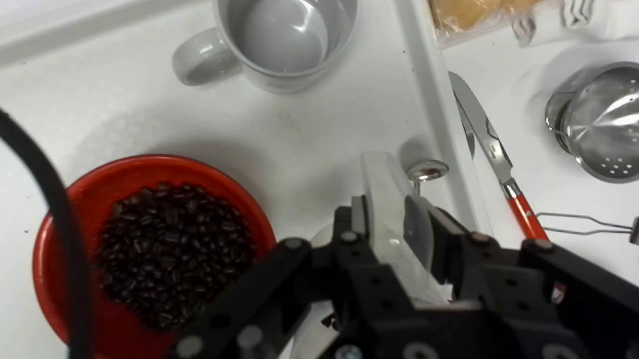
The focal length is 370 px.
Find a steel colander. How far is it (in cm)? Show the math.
Position in the image: (611, 120)
Edges: (591, 73), (591, 174)
Apparent size = 174 - 73 = 101 px
Real size ~ 8.3 cm
Depth = focal length * real size / apparent size = 370 * 8.3 / 101 = 30.4 cm
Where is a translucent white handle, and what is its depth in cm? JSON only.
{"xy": [382, 172], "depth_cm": 17.1}
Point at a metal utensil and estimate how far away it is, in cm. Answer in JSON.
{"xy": [428, 170], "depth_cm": 31.0}
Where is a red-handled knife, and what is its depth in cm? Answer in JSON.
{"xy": [526, 217], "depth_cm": 33.2}
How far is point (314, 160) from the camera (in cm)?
31.4
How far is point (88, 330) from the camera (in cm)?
27.4
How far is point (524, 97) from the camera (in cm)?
32.3
